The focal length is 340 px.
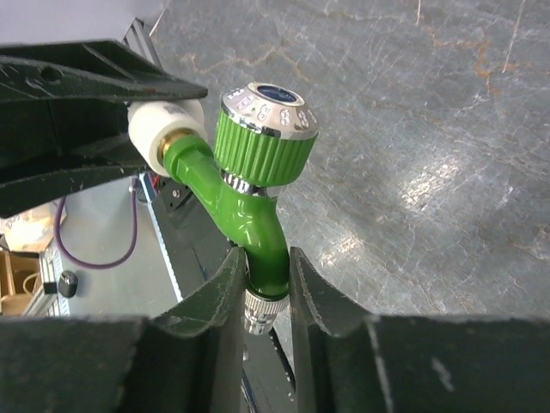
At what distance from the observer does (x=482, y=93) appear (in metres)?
0.261

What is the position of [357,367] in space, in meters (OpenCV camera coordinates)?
(0.009, 0.017, 0.035)

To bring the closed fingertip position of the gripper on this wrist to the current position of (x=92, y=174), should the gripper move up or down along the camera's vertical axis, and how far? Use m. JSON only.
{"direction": "up", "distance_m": 0.041}

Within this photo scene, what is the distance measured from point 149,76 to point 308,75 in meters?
0.208

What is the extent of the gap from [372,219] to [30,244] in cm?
78.0

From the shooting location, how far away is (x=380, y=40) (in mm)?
319

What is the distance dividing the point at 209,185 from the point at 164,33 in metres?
0.524

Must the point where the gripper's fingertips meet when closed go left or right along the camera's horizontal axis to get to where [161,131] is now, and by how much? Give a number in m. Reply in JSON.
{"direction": "left", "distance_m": 0.057}

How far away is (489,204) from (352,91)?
162mm

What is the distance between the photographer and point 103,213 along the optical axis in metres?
0.638

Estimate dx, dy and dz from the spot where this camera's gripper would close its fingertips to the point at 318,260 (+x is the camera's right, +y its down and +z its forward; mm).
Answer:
(47, 32, 188)

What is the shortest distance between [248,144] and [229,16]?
42.8 centimetres

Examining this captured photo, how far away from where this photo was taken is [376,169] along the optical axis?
30.9cm

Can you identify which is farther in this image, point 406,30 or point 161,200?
point 161,200

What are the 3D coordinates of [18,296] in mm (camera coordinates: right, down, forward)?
(-1566, 547, 2042)

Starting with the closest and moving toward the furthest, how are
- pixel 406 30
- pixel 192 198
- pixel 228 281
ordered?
pixel 228 281 < pixel 406 30 < pixel 192 198

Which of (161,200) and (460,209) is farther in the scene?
(161,200)

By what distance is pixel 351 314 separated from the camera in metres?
0.077

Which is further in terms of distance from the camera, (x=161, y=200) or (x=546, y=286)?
(x=161, y=200)

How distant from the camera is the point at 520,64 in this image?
0.810ft

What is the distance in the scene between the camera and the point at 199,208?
45.6cm

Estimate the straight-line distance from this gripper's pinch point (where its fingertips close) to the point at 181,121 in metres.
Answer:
0.088

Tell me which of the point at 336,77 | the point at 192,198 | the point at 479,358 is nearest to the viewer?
the point at 479,358

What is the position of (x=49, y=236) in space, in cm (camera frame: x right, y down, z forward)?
(-50.5, 6.5, 75.1)

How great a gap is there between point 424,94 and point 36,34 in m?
0.666

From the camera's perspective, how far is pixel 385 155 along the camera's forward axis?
0.305 meters

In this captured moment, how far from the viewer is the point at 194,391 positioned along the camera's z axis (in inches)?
1.97
